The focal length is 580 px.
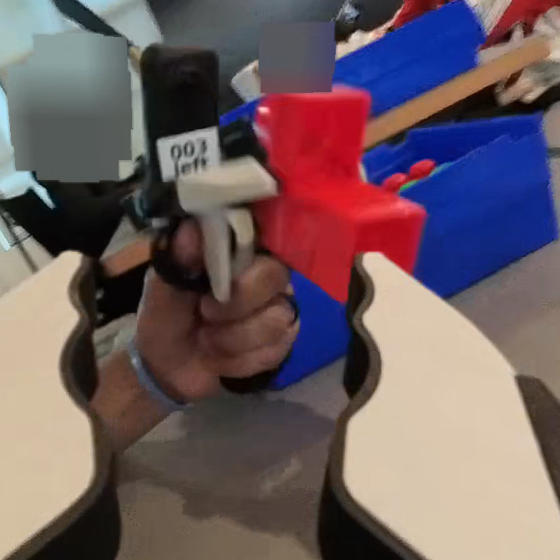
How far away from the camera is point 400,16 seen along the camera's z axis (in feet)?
5.326

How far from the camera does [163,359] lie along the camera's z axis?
0.347 m

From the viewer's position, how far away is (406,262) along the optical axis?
206 mm

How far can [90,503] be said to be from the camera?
6.7 cm

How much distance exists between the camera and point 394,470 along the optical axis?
0.248 feet

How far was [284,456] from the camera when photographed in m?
0.377
